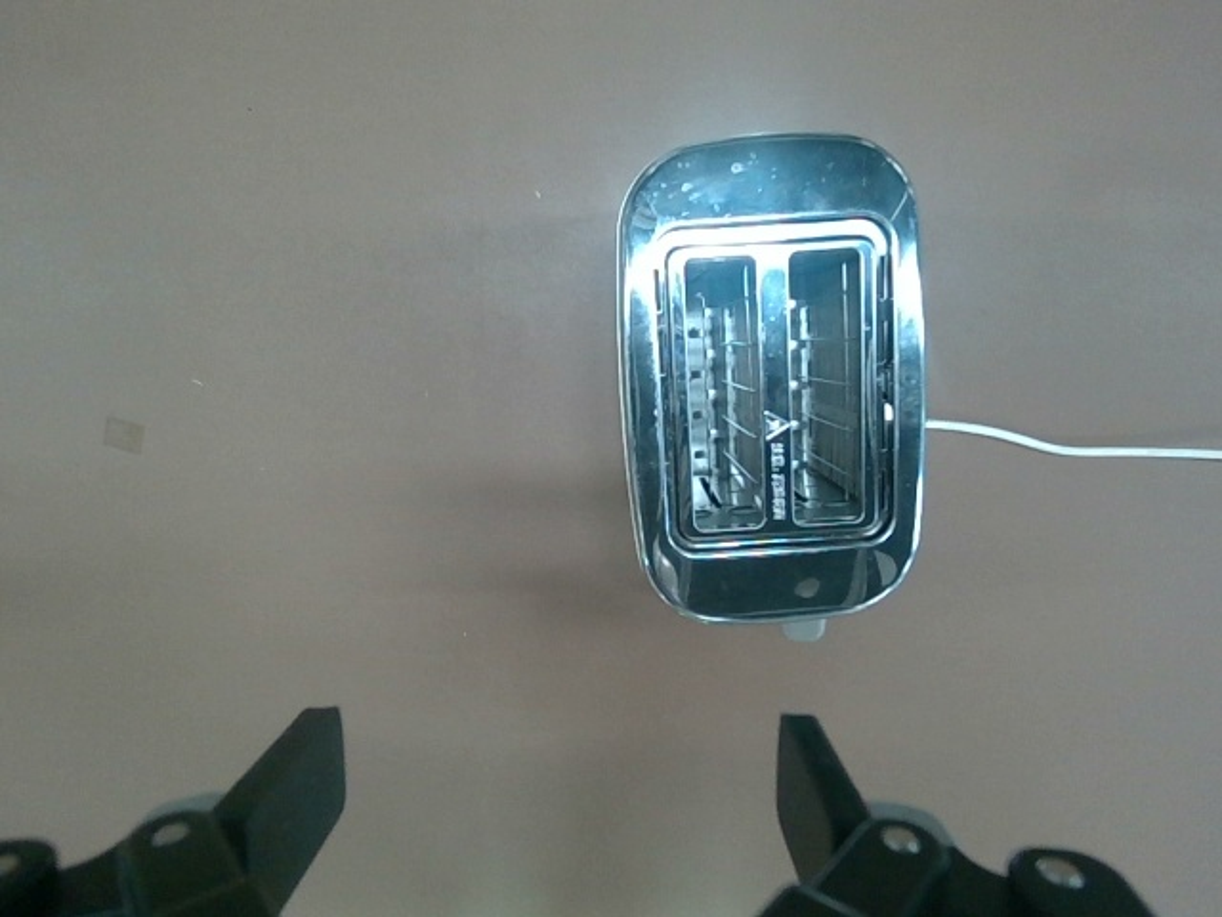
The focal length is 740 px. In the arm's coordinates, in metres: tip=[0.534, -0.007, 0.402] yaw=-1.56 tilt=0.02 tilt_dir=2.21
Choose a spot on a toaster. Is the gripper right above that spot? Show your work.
Toaster: at (774, 381)
Where the gripper would land: (605, 471)
Offset right in the picture ≈ 0.091 m
Offset up in the picture ≈ 0.071 m
Picture right, in the arm's axes = (cos(yaw), sin(yaw)) = (cos(-1.56), sin(-1.56)) = (0.011, -1.000)
Picture up, in the arm's axes = (-sin(yaw), cos(yaw)) = (1.000, 0.011)
Move = offset right × picture right + offset up × picture up = 0.091 × (0.011, -1.000) + 0.071 × (1.000, 0.011) = (0.072, -0.090) m
Goal = tip + move = (0.534, -0.007) + (0.072, -0.090) = (0.606, -0.097) m
Length of the move = √(0.072² + (-0.090)²) = 0.115 m
Lined up (within 0.02 m)? 0.115 ≥ 0.02, so no
